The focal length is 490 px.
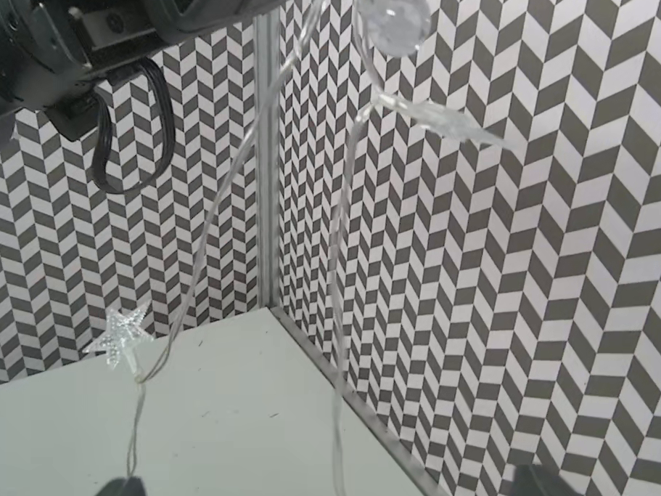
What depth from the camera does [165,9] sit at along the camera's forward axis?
0.462 feet

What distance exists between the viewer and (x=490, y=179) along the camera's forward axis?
1.431 ft

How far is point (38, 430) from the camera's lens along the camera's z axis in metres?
0.591

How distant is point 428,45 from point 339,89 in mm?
162

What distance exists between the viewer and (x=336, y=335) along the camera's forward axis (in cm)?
72.3

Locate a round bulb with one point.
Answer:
[393, 17]

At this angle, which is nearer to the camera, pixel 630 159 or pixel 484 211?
pixel 630 159

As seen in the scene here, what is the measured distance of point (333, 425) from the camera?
0.673 metres

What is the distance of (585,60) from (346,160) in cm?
30.2

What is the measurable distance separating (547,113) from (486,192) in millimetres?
83

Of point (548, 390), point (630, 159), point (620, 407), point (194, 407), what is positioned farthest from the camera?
point (194, 407)

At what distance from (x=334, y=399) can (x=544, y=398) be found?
1.044ft

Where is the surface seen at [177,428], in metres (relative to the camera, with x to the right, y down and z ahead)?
(-0.201, 0.216, 0.632)

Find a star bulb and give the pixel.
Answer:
[122, 334]

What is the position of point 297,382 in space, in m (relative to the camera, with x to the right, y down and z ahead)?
(-0.054, 0.184, 0.742)

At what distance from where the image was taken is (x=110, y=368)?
707 mm

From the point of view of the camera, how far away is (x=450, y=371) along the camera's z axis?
20.88 inches

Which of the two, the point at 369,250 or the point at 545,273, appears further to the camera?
the point at 369,250

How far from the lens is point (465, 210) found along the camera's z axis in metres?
0.467
